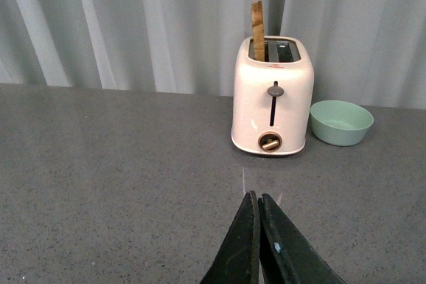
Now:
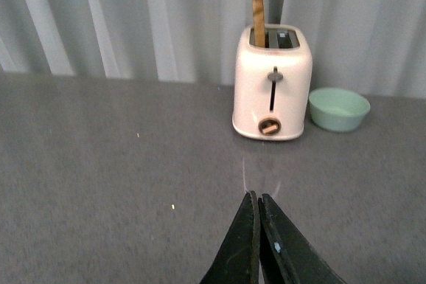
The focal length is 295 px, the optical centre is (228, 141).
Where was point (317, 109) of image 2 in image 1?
[319, 122]
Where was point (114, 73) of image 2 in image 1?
[111, 84]
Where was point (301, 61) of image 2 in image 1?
[302, 74]
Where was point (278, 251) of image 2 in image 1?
on the gripper
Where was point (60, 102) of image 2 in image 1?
[55, 114]
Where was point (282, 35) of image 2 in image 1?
[282, 46]
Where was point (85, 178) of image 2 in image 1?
[78, 197]
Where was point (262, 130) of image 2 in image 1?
[262, 146]
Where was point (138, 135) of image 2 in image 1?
[133, 150]
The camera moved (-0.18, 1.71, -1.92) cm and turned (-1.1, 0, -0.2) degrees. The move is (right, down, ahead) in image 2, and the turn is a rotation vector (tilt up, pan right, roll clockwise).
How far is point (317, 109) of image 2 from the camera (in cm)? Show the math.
Match in image 1: (319, 122)
Lens distortion: small
Without the rotation = (319, 122) rotated by (1.1, 0, 0.2) degrees = (319, 117)
Disparity in y = 117 − 109 = 8 px, too small to triangulate
Depth by eye ≈ 57.6 cm
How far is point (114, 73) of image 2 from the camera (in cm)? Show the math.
Match in image 1: (111, 84)
Lens distortion: small
Without the rotation = (111, 84) rotated by (1.1, 0, 0.2) degrees = (111, 78)
Disparity in y = 78 − 73 = 5 px, too small to triangulate
Depth by eye ≈ 79.5 cm
